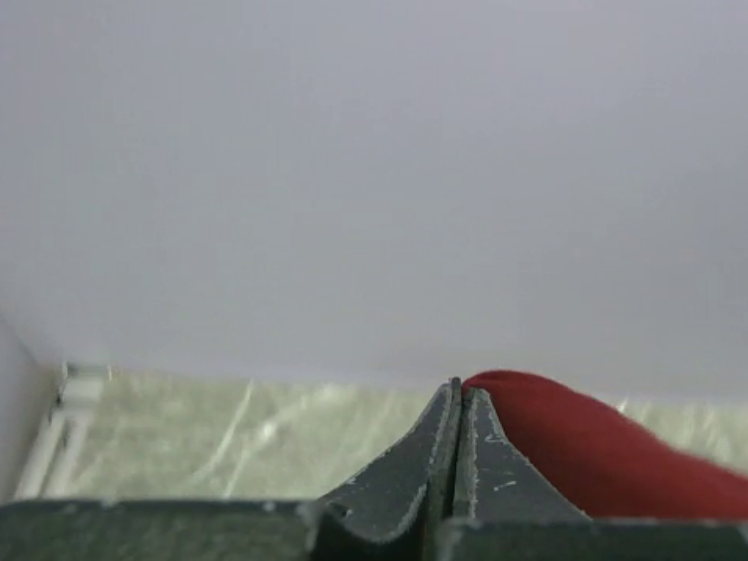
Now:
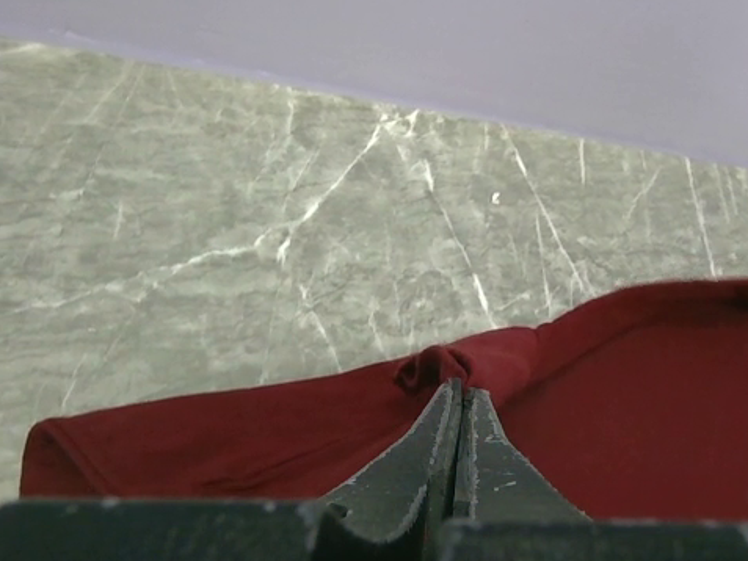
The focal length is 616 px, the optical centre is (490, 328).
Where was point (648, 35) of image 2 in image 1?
out of view
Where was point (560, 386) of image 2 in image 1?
out of view
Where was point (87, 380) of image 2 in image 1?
out of view
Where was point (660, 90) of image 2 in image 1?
out of view
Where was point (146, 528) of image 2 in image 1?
on the gripper
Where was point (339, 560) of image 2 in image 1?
on the gripper
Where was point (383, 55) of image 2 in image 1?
[593, 371]
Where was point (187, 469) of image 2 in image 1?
out of view
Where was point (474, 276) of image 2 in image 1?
out of view
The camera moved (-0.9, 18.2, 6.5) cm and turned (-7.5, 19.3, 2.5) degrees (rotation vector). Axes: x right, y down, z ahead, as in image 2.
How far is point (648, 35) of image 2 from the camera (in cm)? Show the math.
Same point in image 1: out of view, so can't triangulate
Estimated depth ≈ 52.7 cm
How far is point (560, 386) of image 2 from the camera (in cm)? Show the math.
Same point in image 1: out of view, so can't triangulate
Estimated depth ≈ 45.9 cm
